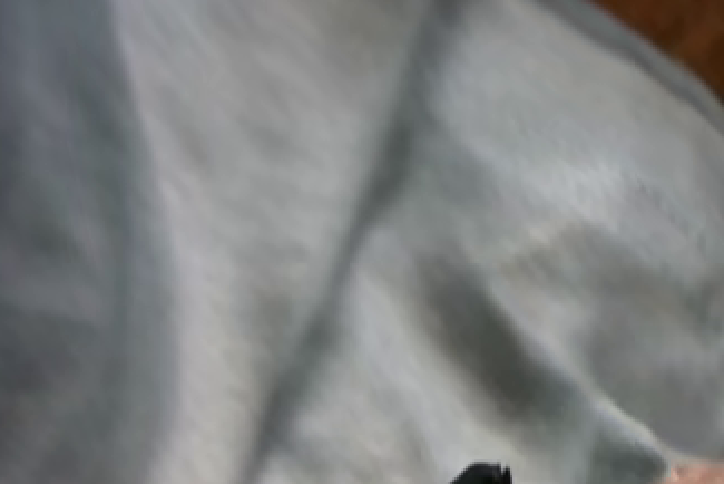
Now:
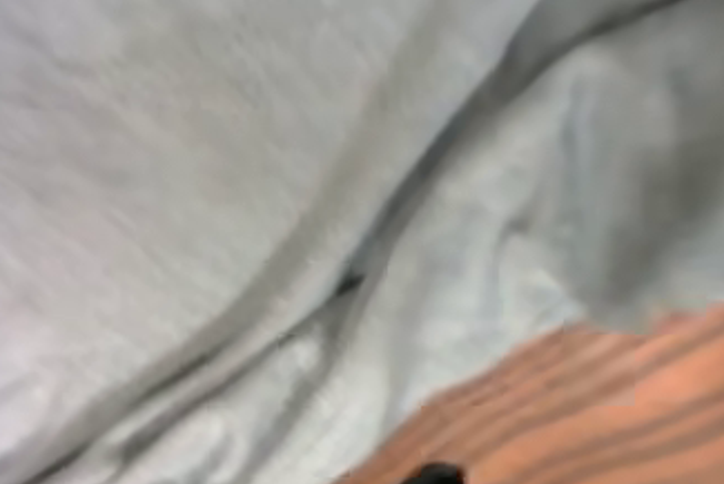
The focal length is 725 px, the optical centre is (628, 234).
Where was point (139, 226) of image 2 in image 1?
out of view
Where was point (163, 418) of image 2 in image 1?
out of view
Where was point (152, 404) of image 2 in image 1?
out of view
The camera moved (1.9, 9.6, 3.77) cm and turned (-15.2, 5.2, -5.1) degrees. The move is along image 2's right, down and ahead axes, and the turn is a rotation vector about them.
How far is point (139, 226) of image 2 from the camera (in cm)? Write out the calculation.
In image 1: out of view, so can't triangulate
Depth by eye ~ 15.7 cm
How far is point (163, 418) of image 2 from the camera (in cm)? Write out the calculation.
In image 1: out of view, so can't triangulate
Depth by eye ~ 19.8 cm
